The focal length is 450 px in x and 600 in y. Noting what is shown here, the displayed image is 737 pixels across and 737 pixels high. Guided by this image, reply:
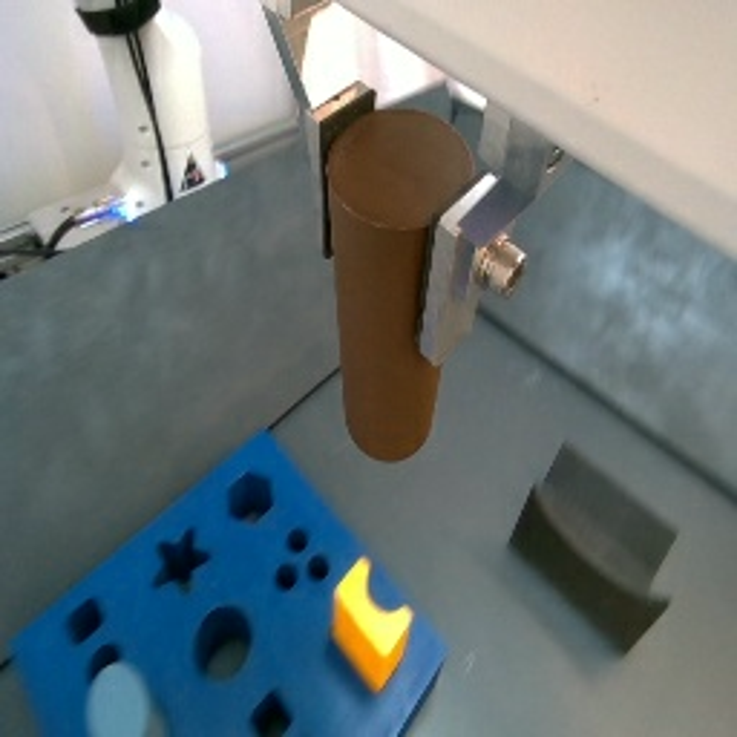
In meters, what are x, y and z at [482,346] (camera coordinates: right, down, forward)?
(0.168, -0.025, 0.620)

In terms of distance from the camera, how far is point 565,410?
1.851 feet

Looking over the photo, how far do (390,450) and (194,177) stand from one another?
0.52m

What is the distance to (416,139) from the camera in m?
0.13

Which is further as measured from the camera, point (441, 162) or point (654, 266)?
point (654, 266)

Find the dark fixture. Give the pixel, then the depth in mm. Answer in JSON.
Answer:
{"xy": [600, 534], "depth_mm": 459}

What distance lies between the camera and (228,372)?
48.2 cm

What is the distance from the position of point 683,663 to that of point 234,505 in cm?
41.9

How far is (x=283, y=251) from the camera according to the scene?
1.734 feet

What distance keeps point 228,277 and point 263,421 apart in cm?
12.4

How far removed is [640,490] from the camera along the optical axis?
0.50 m

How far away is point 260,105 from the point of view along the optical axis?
0.99 metres

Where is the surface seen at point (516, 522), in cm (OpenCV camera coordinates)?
(15.2, 11.0, 43.6)

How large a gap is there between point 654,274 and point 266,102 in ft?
2.66

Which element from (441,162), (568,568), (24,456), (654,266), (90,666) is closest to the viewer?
(441,162)

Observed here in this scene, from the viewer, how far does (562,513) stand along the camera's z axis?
1.540 ft

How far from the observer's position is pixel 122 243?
0.42m

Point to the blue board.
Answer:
[179,585]

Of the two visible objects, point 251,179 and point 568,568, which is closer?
point 568,568
